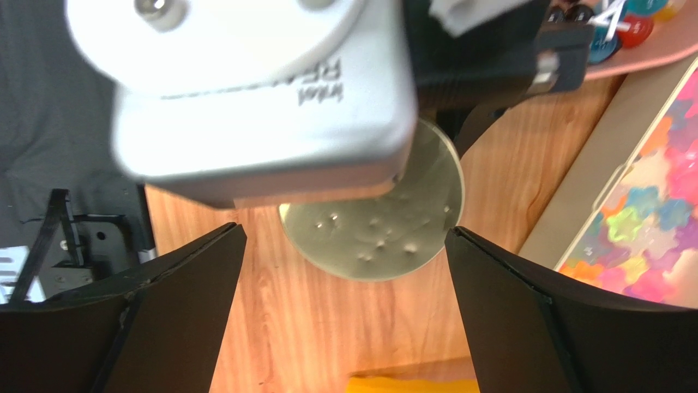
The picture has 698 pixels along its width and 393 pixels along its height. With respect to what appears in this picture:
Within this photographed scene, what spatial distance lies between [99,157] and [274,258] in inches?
5.08

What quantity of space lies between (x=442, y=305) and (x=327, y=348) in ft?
0.30

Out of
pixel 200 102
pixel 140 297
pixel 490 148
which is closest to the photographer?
pixel 200 102

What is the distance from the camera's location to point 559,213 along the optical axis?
19.8cm

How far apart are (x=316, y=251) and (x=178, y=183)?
11.8cm

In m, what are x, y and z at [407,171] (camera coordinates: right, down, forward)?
(0.026, -0.010, 0.145)

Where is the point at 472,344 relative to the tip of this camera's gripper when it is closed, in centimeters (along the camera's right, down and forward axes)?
(4.4, 3.4, -3.1)

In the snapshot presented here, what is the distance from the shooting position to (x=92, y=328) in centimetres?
6.4

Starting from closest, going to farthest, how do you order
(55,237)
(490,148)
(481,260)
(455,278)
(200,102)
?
(200,102) < (481,260) < (455,278) < (490,148) < (55,237)

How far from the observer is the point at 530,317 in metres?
0.08

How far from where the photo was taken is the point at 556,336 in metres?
0.07

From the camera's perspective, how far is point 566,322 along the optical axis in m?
0.07

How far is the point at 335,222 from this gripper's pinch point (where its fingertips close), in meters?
0.009

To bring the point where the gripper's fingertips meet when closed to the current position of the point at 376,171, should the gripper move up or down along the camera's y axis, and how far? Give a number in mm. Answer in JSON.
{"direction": "up", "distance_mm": 20}

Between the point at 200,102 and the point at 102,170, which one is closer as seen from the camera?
the point at 200,102

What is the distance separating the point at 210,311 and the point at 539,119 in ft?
0.65

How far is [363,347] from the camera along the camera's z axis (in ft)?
0.87

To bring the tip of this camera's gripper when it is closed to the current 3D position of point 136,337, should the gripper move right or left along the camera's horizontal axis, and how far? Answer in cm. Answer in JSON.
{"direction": "left", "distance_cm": 4.5}

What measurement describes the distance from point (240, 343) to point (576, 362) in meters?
0.25

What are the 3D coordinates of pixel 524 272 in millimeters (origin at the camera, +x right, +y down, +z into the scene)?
(48, 21, 93)

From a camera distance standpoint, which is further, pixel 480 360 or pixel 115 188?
pixel 115 188

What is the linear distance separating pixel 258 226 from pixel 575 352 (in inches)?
7.74

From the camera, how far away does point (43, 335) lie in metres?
0.05

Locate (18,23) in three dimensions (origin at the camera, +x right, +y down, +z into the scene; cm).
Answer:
(-18.4, -9.7, 19.7)

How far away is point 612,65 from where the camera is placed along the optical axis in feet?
0.53

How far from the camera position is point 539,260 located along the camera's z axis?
198 mm
